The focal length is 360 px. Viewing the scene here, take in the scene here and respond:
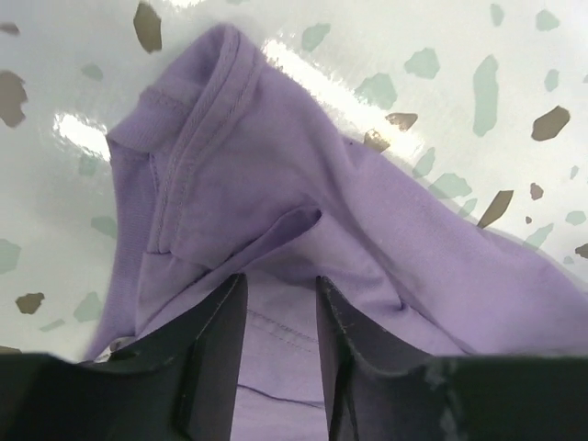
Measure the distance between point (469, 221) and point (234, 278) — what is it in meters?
0.114

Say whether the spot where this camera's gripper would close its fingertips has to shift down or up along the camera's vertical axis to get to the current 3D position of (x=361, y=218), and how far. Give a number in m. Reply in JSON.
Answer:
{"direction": "up", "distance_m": 0.027}

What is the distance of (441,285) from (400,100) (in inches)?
3.62

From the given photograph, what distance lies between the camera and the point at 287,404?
0.627 ft

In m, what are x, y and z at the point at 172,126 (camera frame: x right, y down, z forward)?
(-0.043, -0.033, 0.121)

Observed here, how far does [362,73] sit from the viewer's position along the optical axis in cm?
13.3

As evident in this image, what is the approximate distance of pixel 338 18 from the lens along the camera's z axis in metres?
0.123

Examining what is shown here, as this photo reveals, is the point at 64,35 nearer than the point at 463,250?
Yes

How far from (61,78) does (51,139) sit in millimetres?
21

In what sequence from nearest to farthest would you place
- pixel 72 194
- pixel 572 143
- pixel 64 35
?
pixel 64 35 < pixel 72 194 < pixel 572 143

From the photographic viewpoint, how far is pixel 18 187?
4.91 inches

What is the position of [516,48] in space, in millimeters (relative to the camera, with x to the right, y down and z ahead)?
(87, -70, 141)

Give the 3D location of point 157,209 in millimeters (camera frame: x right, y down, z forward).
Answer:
(-53, -5, 132)

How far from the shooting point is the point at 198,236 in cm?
14.0

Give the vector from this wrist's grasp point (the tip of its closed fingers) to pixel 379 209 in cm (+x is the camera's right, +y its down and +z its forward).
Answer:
(4.1, -3.0, 0.1)

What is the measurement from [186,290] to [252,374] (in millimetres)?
59

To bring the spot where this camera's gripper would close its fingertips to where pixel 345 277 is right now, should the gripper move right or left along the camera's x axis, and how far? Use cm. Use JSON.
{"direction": "right", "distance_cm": 2.9}

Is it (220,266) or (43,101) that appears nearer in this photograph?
(43,101)

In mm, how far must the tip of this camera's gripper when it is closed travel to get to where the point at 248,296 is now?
17

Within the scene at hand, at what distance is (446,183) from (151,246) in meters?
0.130

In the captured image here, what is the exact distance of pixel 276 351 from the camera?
0.174m

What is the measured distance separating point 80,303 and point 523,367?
16.4 centimetres

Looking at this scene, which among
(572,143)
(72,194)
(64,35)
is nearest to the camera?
(64,35)

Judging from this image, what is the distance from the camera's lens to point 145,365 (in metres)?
0.063

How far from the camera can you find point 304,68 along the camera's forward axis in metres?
0.128

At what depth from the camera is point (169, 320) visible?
0.150 meters

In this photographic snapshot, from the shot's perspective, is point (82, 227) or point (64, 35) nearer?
point (64, 35)
